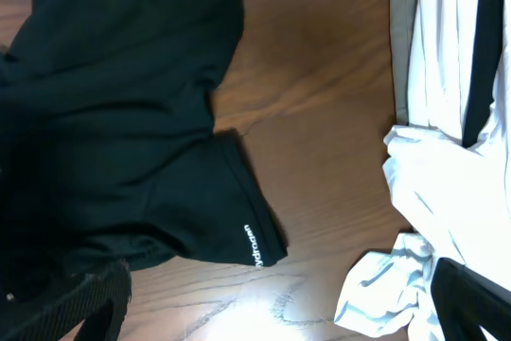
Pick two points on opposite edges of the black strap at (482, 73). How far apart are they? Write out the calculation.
True size ≈ 2.3 cm
Edges: (471, 72), (495, 75)
Size in pixels = √((495 - 471)² + (75 - 72)²) = 24 px
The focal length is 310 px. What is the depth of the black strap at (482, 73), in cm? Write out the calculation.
Depth = focal length × true size / size in pixels = 310 × 2.3 / 24 = 29.7 cm
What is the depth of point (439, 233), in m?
0.297
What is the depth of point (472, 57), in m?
0.314
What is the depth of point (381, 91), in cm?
34.4
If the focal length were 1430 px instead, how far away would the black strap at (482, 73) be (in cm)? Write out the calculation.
Depth = focal length × true size / size in pixels = 1430 × 2.3 / 24 = 137.0 cm
